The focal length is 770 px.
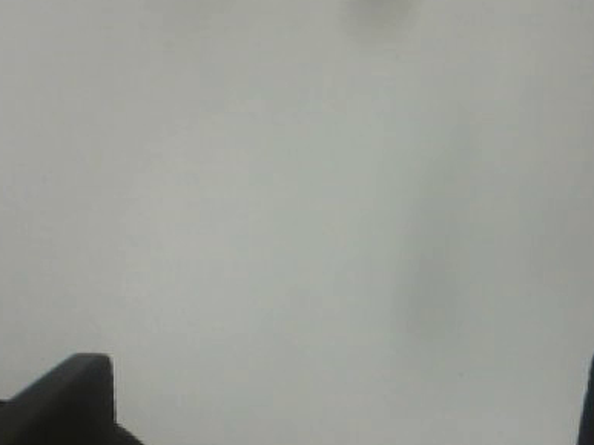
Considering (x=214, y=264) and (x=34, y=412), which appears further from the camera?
(x=214, y=264)

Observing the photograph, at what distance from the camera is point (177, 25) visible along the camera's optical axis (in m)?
0.33

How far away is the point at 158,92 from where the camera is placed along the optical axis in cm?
32.4

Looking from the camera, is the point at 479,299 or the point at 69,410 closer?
the point at 69,410

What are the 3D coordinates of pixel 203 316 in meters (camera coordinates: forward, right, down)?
(0.321, -0.038, 0.039)

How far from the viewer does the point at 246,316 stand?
320 mm

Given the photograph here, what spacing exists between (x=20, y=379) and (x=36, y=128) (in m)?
0.10

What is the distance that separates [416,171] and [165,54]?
0.380ft

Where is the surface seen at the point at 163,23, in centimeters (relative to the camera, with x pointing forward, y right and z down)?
(32.5, -5.6, -8.3)

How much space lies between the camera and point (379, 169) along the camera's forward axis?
0.32 meters

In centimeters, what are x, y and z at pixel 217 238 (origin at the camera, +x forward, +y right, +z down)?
(32.1, -3.3, 0.7)

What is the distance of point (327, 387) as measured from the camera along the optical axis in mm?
317

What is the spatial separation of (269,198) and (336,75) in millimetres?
58

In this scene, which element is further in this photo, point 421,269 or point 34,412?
point 421,269

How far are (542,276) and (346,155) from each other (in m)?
0.10

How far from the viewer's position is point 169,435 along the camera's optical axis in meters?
0.32

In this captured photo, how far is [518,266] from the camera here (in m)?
0.31

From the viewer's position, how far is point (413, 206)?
31.5 cm

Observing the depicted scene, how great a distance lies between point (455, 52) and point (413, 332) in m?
0.12

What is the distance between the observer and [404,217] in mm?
315

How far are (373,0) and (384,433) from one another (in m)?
0.18
